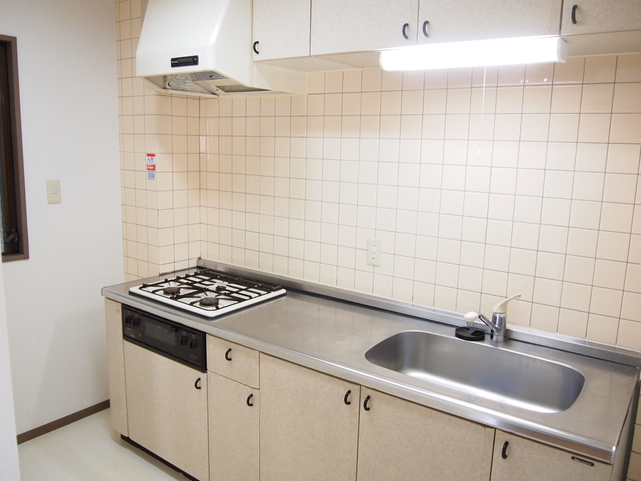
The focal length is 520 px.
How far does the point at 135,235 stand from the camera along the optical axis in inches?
121

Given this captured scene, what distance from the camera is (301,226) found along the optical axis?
8.77 feet

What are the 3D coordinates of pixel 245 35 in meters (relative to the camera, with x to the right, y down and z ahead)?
(-0.32, -0.88, 2.22)

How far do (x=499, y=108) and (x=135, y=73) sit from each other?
1986 mm

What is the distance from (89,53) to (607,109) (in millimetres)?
2598

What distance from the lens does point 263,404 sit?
2100 millimetres

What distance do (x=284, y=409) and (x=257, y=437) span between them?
239mm

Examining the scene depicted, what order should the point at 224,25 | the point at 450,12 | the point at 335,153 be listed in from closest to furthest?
1. the point at 450,12
2. the point at 224,25
3. the point at 335,153

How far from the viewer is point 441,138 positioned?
217 cm

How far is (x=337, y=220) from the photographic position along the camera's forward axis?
2539 mm

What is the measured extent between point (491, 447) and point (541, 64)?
136cm

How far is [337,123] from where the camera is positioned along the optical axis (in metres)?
2.46

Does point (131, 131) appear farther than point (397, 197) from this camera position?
Yes

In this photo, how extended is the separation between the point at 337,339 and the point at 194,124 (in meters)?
1.63

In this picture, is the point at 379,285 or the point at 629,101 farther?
the point at 379,285

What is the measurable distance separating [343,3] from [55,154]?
182 centimetres

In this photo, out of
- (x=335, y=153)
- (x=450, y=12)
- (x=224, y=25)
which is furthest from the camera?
(x=335, y=153)

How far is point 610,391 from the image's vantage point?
1656 millimetres

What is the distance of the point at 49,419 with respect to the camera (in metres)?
3.00

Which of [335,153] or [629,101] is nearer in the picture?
[629,101]

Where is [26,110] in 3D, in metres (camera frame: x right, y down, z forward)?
(-1.52, -0.67, 2.67)

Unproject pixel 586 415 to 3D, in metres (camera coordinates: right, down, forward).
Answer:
(0.77, 0.51, 1.50)

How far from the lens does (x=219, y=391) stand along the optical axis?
2.26m
